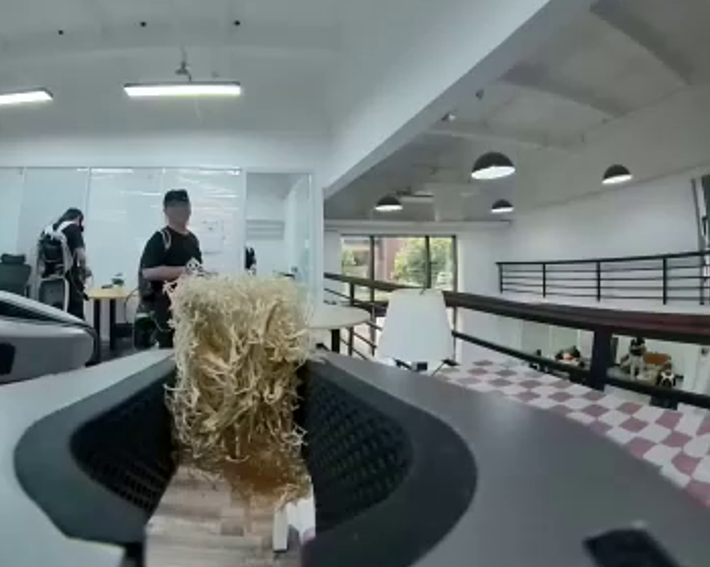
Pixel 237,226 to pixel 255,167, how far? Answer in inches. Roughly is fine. 33 in
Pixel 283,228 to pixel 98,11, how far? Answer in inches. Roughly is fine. 143 in
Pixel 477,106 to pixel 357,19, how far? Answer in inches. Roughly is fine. 115 in
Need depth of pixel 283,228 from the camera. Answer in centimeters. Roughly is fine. 430 cm
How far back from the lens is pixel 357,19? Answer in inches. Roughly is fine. 96 in
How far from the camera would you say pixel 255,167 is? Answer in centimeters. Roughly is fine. 373 cm
